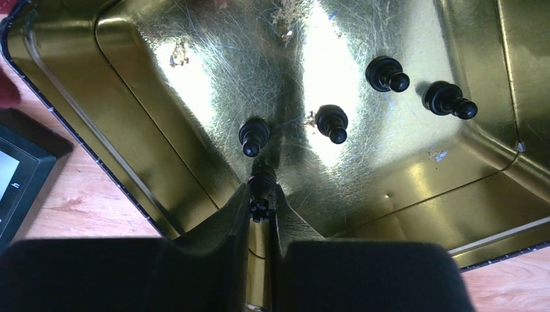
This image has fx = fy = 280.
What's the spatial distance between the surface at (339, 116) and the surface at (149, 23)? 100 millimeters
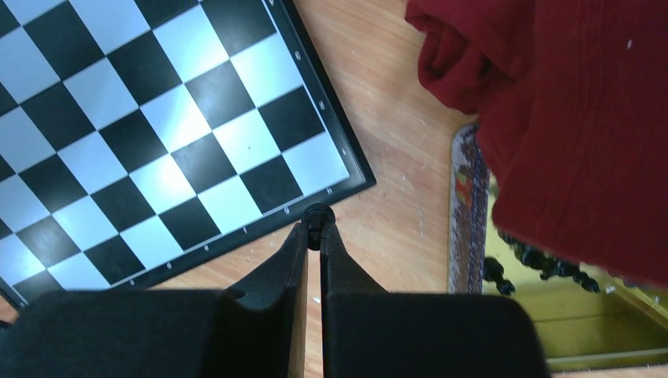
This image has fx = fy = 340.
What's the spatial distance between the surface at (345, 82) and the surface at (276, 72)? 45 millimeters
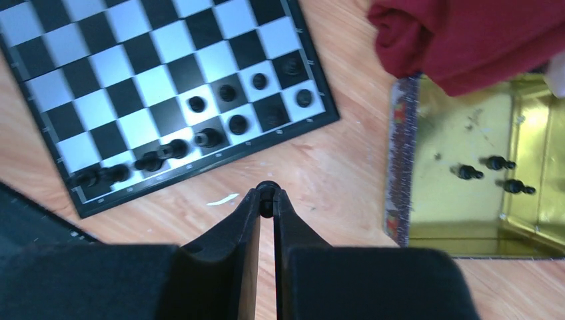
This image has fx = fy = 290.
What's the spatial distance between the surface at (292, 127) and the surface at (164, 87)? 128 millimeters
